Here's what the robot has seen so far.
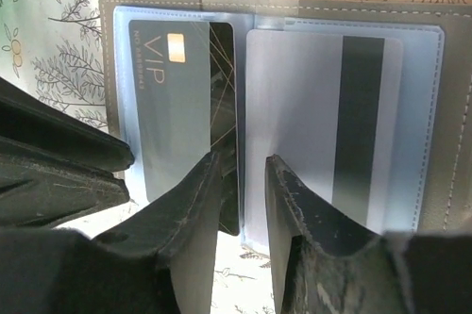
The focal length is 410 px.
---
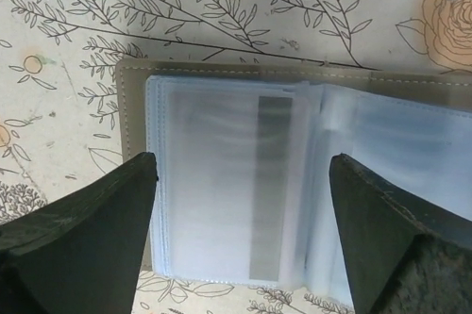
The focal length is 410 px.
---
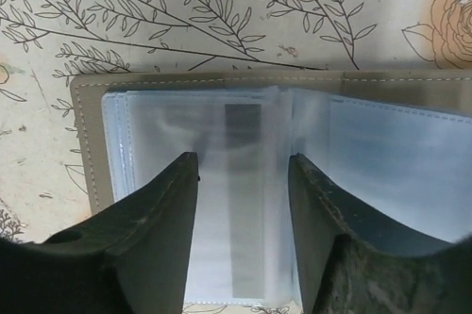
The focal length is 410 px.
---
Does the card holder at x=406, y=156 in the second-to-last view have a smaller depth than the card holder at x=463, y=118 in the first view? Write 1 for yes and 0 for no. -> 0
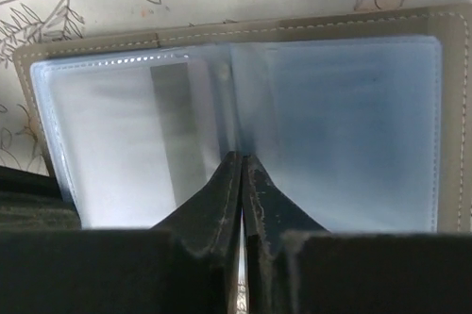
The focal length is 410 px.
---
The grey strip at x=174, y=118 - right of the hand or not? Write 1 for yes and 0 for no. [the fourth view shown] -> 0
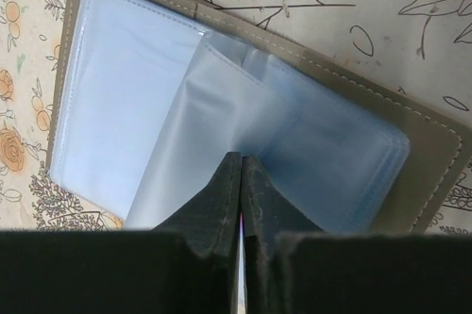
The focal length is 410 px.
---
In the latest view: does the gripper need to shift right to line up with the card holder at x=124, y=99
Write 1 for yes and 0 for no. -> 0
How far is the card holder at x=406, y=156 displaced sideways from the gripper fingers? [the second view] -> right by 6.2 cm
